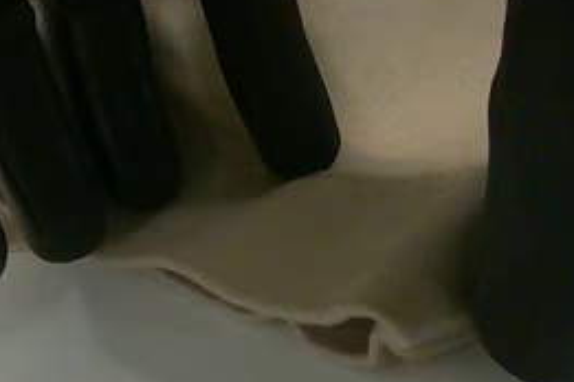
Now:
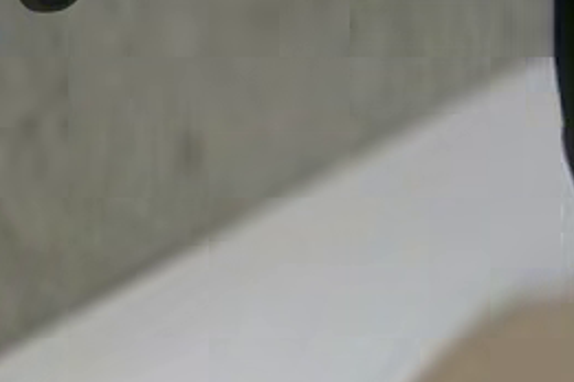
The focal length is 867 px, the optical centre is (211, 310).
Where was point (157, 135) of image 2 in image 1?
out of view
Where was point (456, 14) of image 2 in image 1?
out of view
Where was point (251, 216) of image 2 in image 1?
out of view
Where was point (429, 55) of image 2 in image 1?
out of view
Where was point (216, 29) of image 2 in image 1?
out of view
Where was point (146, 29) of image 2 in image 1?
out of view
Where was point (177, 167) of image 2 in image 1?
out of view
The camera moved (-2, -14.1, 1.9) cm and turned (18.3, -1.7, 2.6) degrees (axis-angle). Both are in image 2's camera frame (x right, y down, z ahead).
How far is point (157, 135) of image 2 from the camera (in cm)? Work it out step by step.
Match in image 1: out of view, so can't triangulate
Depth ≈ 70.8 cm
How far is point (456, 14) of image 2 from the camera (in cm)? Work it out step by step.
Match in image 1: out of view, so can't triangulate
Depth ≈ 83.4 cm
